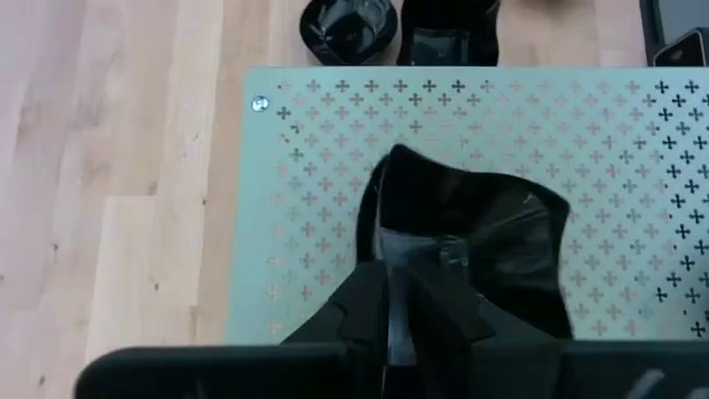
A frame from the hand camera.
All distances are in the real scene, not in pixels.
(1) What's the straight distance from the point at column 134, row 157 over to the point at column 73, row 378?
Solution: 7.7 inches
(2) What's the straight distance from the point at column 305, row 176 over to the point at column 628, row 296?
Solution: 6.9 inches
(3) What's the straight distance from the point at column 273, row 126 over to the point at column 203, row 115?
Solution: 7.2 inches
(4) please estimate depth for the point at column 388, row 68
Solution: 7.9 inches
(5) Does the camera see the point at column 203, row 115 from a shorter distance than the point at column 305, row 176?
Solution: no
